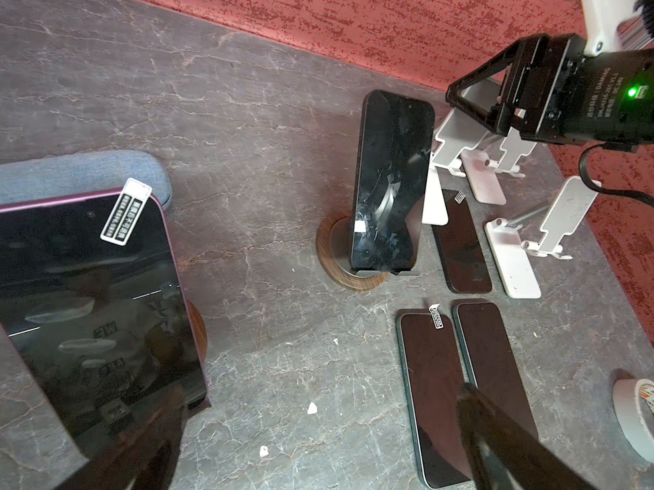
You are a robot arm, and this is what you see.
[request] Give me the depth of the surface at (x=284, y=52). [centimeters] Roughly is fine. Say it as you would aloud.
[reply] Forty-two centimetres.
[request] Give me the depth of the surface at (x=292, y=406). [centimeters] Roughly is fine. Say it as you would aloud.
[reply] Twenty-four centimetres.
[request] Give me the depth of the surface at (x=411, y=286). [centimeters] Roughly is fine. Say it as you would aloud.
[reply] Thirty-four centimetres.
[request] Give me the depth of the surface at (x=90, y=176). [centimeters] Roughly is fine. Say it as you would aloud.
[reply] Twenty-two centimetres.
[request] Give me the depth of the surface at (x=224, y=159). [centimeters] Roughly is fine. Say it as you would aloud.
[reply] Thirty-one centimetres.
